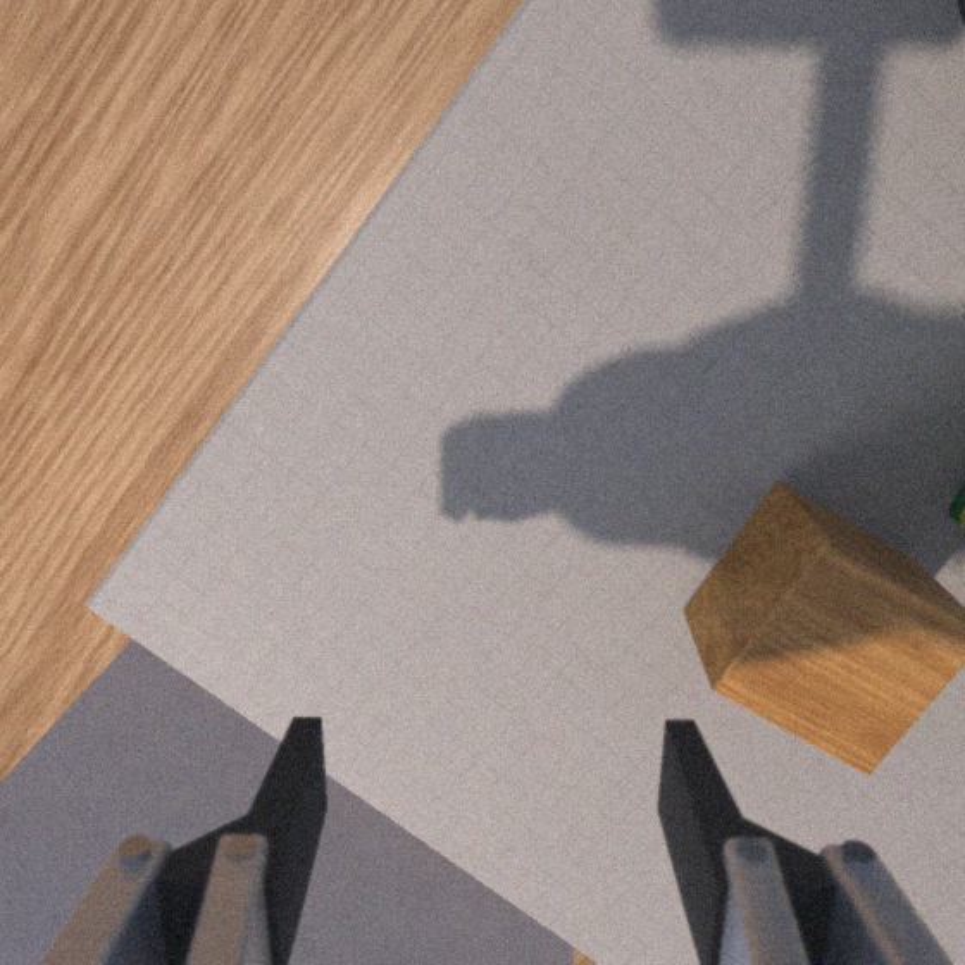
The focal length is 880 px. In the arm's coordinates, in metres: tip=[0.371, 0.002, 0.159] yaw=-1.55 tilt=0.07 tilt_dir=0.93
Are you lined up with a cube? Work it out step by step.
Cube: at (826, 629)
Where the gripper would land: (509, 536)
Gap right in the picture ≈ 0.082 m
Gap up in the picture ≈ -0.004 m
Picture right, in the arm's axes = (cos(yaw), sin(yaw)) = (cos(-1.55), sin(-1.55)) = (0.021, -1.000)
Picture up, in the arm's axes = (-sin(yaw), cos(yaw)) = (1.000, 0.021)
Move = gap right · picture right + gap up · picture up = 0.082 · (0.021, -1.000) + (-0.004) · (1.000, 0.021) = (-0.002, -0.082) m
Goal = tip + move = (0.371, 0.002) + (-0.002, -0.082) = (0.369, -0.080) m
Length of the move = √((-0.002)² + (-0.082)²) = 0.082 m
Lined up (within 0.02 m)? 0.082 ≥ 0.02, so no
